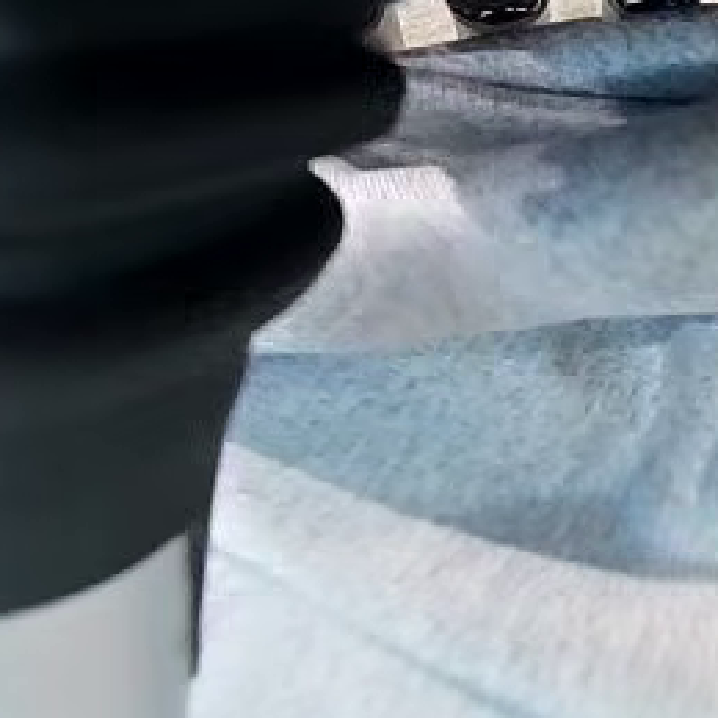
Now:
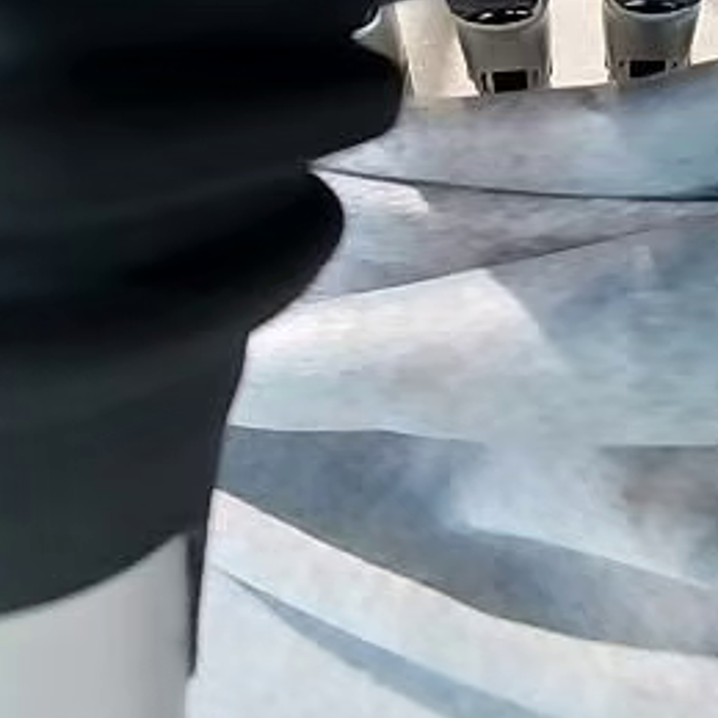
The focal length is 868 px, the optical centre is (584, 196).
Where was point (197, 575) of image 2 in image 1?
on the gripper
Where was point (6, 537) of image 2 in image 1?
on the gripper
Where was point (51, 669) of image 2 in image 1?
on the gripper
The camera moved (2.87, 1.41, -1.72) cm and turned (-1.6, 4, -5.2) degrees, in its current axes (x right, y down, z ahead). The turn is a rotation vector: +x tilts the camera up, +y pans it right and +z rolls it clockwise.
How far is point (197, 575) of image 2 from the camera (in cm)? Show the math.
In image 1: it moves with the camera, so can't triangulate
Depth ≈ 8.6 cm
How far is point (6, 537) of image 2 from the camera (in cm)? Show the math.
In image 1: it moves with the camera, so can't triangulate
Depth ≈ 6.6 cm
